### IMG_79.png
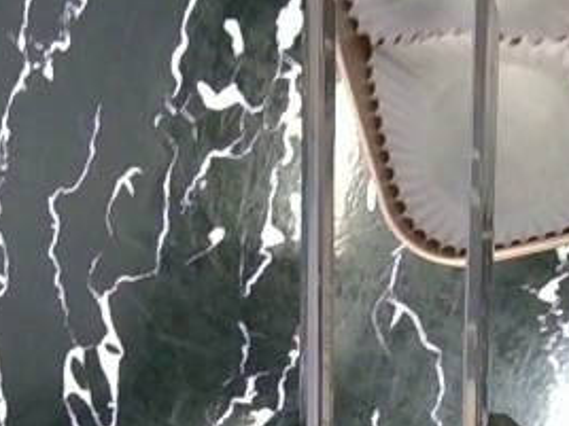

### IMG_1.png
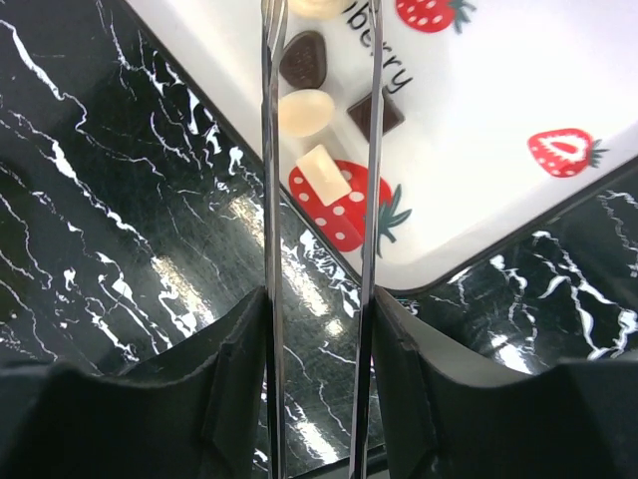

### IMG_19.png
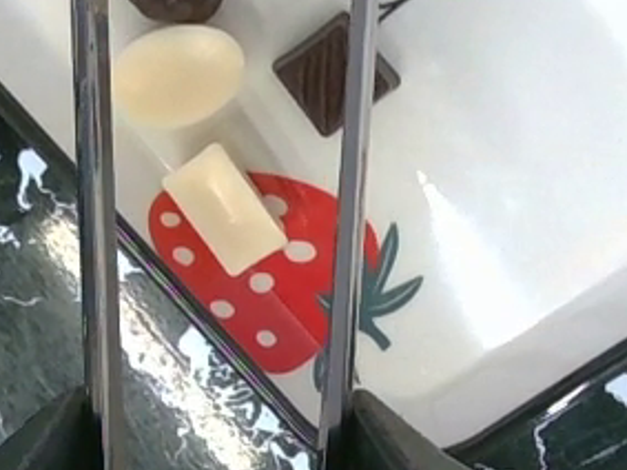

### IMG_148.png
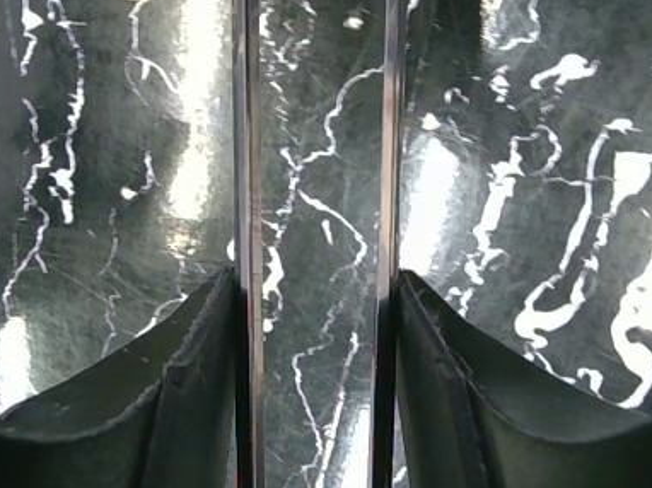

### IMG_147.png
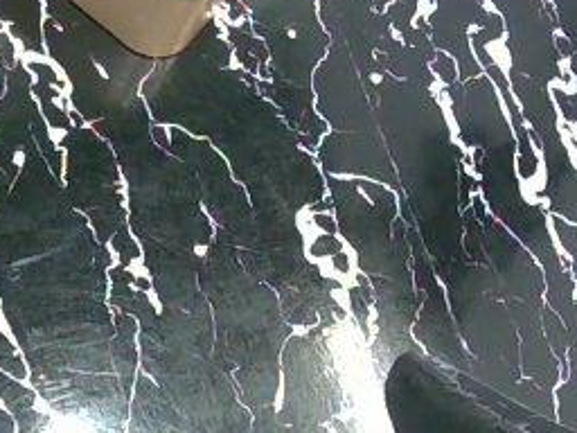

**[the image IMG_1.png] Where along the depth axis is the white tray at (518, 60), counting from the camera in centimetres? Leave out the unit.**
22.8

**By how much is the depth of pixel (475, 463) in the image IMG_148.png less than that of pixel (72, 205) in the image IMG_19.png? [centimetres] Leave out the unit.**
20.2

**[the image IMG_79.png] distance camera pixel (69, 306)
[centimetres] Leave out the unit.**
33.1

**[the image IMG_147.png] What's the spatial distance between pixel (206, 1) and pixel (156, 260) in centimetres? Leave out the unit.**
11.3

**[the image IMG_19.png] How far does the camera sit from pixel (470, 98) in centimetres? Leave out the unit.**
25.7

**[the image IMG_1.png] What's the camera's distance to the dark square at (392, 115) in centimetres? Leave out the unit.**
24.5

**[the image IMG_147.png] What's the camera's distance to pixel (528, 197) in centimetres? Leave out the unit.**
47.9

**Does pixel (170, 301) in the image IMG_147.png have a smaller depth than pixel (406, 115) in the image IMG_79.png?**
No

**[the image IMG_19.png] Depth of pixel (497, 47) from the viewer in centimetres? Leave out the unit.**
25.3

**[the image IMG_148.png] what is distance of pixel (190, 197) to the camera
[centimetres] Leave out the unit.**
29.3

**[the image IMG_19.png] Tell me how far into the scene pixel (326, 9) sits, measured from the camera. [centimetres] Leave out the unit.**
25.0

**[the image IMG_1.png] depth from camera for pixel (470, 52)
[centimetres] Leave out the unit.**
22.9

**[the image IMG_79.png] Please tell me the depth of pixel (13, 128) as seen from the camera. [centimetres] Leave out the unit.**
32.7

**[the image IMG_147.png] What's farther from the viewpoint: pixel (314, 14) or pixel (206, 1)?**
pixel (314, 14)

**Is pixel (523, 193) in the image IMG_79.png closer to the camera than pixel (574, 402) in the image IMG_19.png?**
Yes

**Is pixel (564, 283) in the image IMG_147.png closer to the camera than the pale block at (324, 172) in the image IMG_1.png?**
No

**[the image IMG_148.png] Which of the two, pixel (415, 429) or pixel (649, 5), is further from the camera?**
pixel (649, 5)

